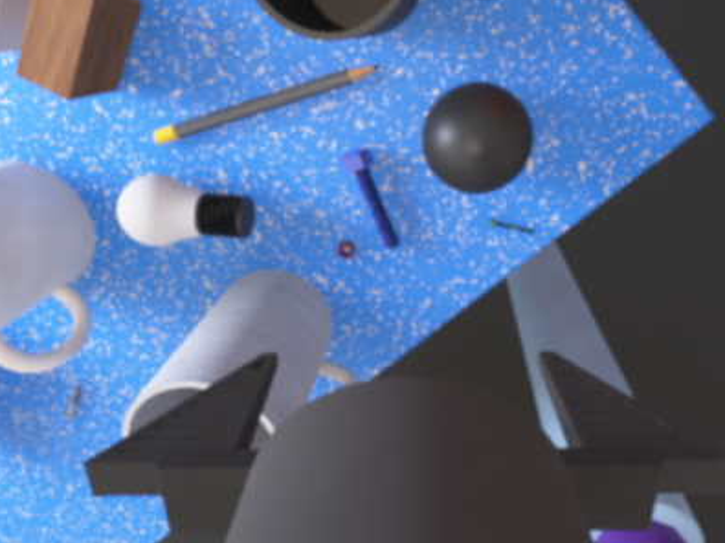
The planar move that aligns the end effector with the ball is 3.3cm to the right and 4.5cm up.
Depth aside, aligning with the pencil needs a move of 8.1cm to the left and 5.3cm up.
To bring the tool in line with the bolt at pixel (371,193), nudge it left.
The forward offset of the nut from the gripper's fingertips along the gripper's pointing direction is 16.3cm.
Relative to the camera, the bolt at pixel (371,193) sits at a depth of 29.6cm.
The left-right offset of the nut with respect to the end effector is 4.0cm to the left.
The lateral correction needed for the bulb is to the left.
